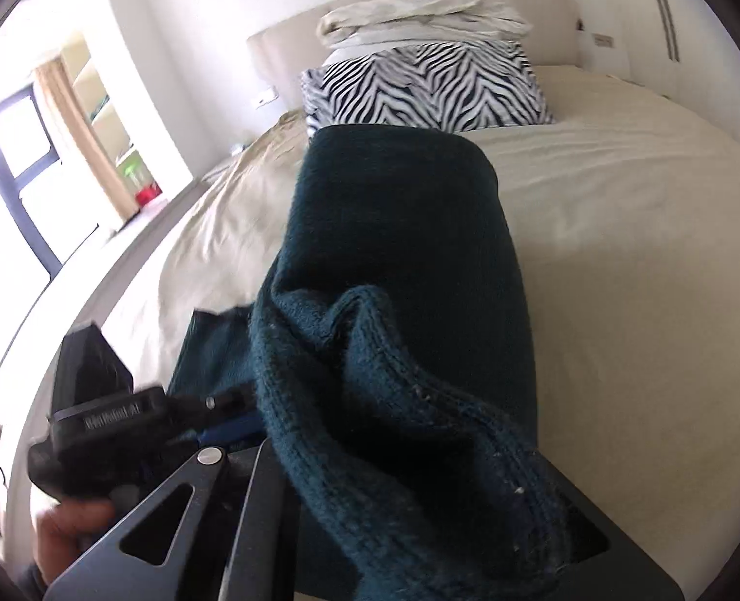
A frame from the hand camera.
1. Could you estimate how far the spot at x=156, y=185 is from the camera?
1.71 m
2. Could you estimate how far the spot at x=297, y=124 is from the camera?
1.12 m
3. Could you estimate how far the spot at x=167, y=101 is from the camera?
1.32 m
